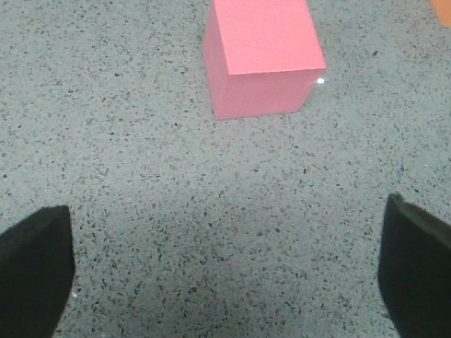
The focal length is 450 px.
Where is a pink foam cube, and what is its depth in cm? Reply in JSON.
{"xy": [264, 60], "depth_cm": 26.0}
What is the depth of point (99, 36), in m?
0.317
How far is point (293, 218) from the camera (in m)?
0.282
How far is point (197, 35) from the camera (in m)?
0.330
